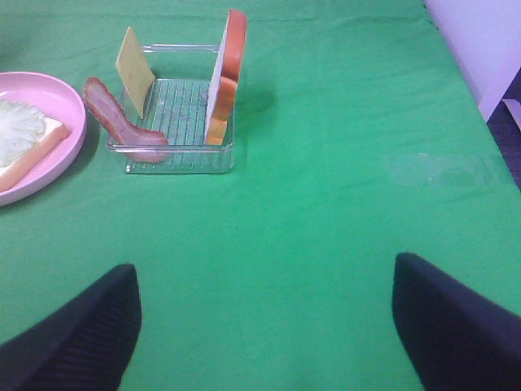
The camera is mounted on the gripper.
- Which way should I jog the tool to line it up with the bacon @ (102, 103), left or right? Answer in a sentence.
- To grasp the bacon @ (102, 103), the jaws have to slide left.
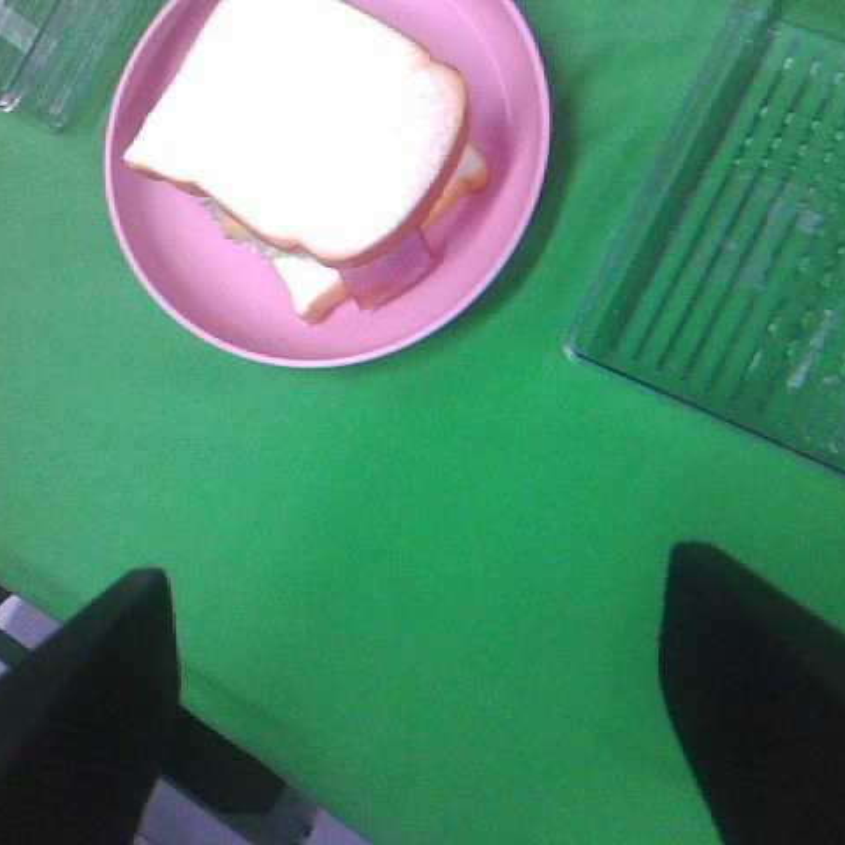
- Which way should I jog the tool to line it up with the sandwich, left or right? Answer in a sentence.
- To grasp the sandwich, the jaws have to slide left.
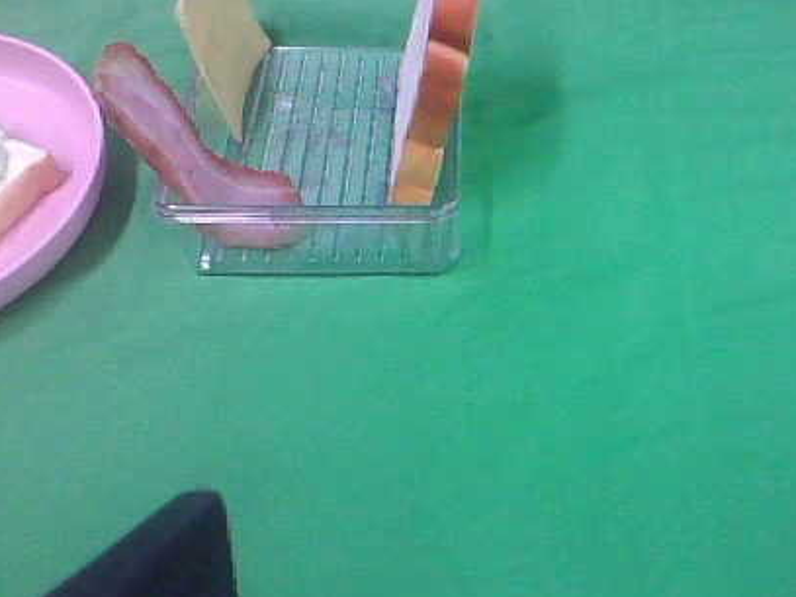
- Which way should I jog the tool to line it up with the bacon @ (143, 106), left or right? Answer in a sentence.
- To grasp the bacon @ (143, 106), the jaws have to slide left.
